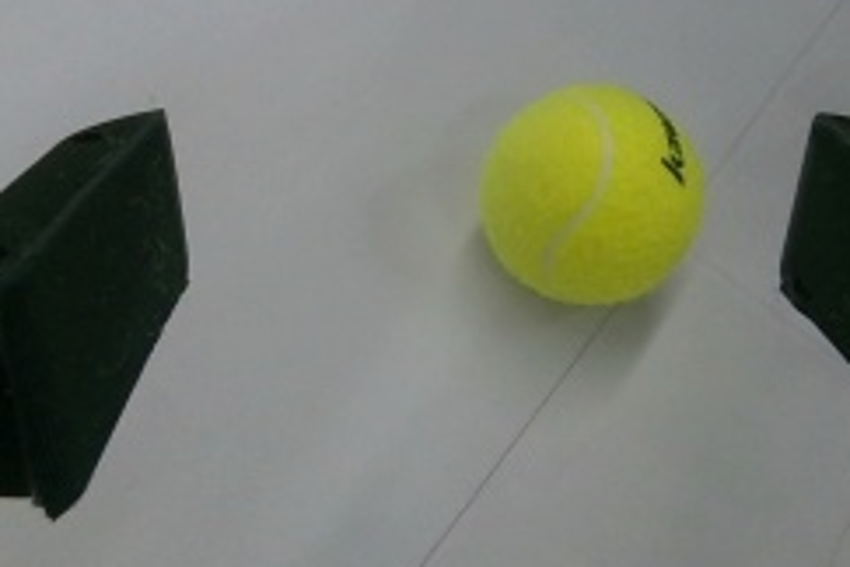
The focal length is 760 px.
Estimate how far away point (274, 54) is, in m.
0.287
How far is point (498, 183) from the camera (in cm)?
21.9
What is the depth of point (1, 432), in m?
0.070
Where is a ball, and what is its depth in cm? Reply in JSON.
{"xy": [592, 197], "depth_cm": 20.3}
